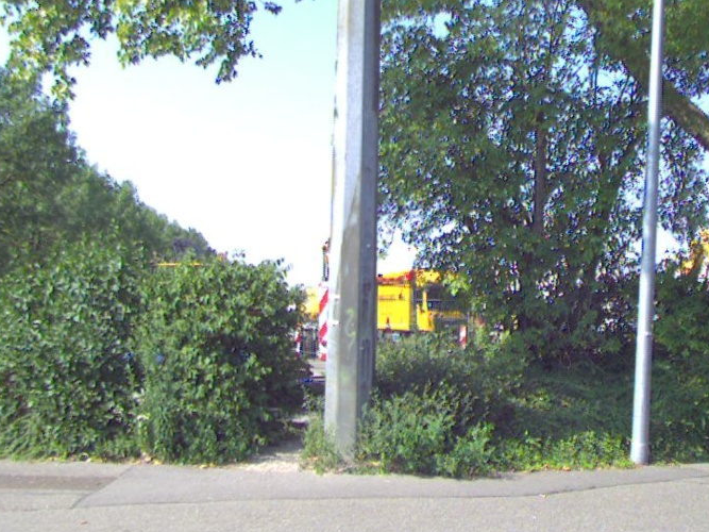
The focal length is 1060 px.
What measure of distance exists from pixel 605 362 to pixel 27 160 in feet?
96.4

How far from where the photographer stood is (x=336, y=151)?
1051 cm

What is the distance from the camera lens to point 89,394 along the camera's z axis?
419 inches

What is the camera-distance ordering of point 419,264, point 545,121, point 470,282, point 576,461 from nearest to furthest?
point 576,461 < point 545,121 < point 419,264 < point 470,282

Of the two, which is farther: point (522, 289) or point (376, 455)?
point (522, 289)

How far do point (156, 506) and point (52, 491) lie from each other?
1.12 m

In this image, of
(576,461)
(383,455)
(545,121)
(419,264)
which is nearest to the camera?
(383,455)

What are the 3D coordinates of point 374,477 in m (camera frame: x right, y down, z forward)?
(0.19, 1.88, 9.68)

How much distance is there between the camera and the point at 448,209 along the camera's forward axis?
1305 centimetres

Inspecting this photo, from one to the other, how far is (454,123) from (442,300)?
274 centimetres

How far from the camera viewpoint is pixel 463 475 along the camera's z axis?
32.6 ft

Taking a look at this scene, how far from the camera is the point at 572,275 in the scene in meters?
13.1

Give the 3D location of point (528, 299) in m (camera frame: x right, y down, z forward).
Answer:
(2.13, 0.40, 12.83)

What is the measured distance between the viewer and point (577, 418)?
11453mm

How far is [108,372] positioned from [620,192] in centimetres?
632

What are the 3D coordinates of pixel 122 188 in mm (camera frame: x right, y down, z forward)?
(-12603, -4022, 58166)

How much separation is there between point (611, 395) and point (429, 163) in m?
3.51

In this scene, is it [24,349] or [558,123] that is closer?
[24,349]

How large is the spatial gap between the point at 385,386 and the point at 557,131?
395 cm

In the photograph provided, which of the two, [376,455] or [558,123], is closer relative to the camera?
[376,455]

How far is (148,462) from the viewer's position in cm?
1013

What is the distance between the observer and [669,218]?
1323 cm

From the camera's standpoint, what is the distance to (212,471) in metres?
9.70
